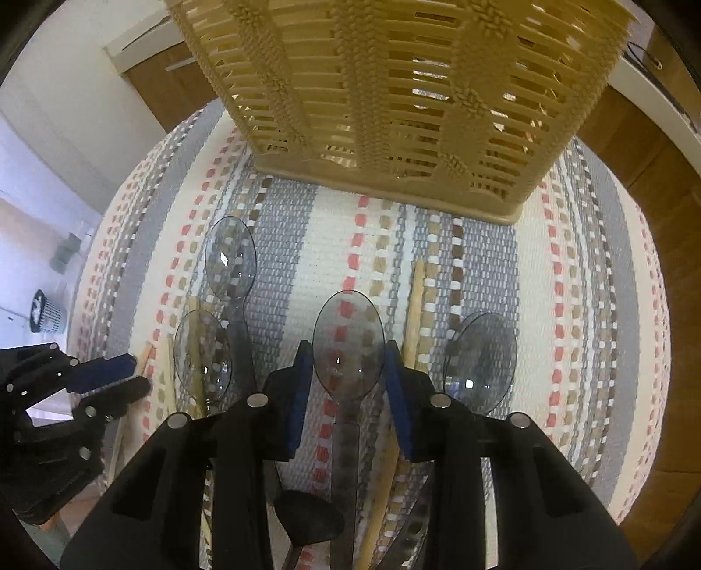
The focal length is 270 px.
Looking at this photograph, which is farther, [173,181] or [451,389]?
[173,181]

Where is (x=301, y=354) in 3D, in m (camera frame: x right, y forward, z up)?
(-0.020, 0.111, -0.029)

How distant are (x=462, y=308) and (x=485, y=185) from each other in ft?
0.221

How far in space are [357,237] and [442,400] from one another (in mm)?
102

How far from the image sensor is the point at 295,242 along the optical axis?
15.4cm

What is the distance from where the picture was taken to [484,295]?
0.435ft

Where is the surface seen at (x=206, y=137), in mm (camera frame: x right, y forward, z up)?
(-135, 201, 139)

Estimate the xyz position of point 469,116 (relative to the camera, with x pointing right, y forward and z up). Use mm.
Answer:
(48, 85, 67)

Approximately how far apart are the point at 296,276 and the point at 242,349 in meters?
0.052

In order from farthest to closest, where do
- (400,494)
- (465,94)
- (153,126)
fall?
1. (153,126)
2. (400,494)
3. (465,94)

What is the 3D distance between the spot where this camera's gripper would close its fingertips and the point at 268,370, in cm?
4.5

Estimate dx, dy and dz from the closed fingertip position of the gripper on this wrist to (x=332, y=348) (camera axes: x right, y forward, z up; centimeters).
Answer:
(-1.0, 0.5, 0.5)

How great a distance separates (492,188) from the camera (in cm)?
12.4

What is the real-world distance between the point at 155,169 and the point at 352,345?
0.253m

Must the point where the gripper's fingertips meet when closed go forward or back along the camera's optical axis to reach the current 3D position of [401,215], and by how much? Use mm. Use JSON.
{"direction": "forward", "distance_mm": 23}

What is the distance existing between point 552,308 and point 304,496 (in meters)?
0.167

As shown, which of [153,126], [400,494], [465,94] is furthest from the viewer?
[153,126]

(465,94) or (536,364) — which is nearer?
(465,94)

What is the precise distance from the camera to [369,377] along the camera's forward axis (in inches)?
5.04

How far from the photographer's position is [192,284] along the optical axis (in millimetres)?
155

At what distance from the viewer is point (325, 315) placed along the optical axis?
0.458ft

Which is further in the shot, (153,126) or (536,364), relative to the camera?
(153,126)

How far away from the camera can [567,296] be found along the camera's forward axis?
0.125m

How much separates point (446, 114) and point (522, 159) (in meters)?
0.042

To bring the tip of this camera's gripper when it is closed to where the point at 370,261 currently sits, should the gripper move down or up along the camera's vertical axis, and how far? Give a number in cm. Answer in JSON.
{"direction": "up", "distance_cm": 4.9}

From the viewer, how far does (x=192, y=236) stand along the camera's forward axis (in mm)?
167

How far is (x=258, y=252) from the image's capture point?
0.510 feet
